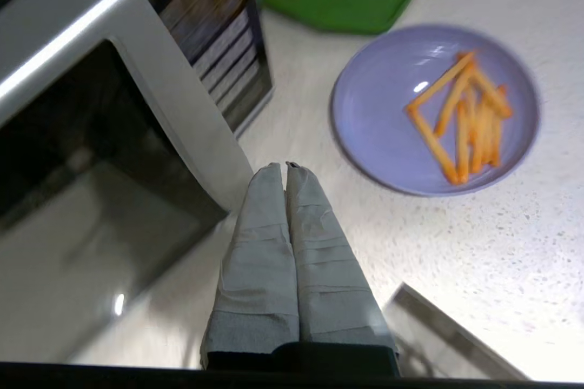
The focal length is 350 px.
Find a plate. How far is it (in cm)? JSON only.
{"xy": [403, 61], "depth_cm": 39.2}
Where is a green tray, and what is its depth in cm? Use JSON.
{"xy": [354, 17], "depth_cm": 42.6}
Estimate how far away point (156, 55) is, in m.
0.127
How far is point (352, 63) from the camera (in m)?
0.383
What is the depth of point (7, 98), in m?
0.107
